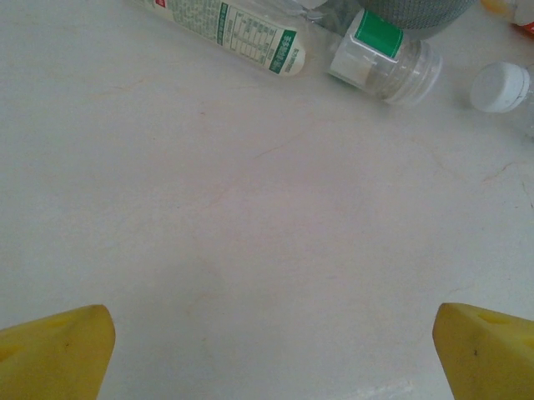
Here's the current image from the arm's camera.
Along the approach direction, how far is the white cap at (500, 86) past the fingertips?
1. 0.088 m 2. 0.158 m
2.
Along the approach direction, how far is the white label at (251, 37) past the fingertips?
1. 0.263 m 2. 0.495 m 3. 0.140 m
3.
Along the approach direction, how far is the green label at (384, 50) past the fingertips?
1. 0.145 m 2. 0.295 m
1.
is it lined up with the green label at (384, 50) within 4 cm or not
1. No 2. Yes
1.
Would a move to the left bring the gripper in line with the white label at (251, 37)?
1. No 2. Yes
2.
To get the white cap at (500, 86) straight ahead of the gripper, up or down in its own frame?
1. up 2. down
1.
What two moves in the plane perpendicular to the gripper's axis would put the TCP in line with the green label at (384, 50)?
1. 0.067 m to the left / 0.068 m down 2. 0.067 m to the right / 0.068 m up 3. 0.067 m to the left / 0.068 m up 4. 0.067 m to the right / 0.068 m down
2.
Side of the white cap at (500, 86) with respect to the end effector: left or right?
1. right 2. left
1.
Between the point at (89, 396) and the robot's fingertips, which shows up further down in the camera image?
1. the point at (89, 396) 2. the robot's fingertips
1.
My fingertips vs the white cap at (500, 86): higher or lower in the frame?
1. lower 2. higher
1.
